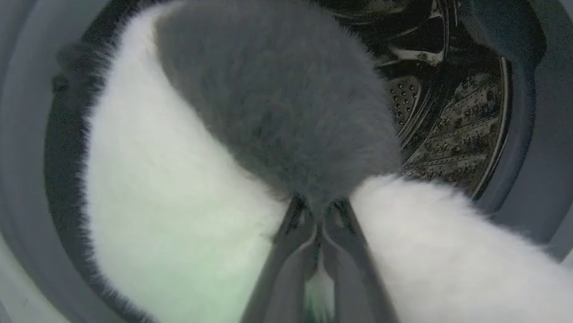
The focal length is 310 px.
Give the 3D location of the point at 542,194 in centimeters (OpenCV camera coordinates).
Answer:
(16.6, 2.1, 17.5)

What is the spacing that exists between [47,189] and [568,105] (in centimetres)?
27.7

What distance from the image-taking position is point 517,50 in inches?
6.08

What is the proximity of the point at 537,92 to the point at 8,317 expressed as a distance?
0.32 metres

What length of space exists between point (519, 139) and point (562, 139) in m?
0.03

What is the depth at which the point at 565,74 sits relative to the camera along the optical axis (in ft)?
0.45

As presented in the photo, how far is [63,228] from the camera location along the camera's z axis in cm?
17.7

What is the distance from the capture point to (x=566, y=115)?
0.479 ft

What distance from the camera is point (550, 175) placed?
0.17 metres

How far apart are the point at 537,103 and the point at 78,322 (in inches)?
11.69

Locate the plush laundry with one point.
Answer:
(279, 97)

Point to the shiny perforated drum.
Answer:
[460, 123]

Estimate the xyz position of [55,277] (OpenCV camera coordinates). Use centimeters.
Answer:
(-12.1, 6.1, 16.9)

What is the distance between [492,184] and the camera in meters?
0.21

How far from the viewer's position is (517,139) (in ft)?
0.62

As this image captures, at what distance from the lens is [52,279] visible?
16.8 centimetres
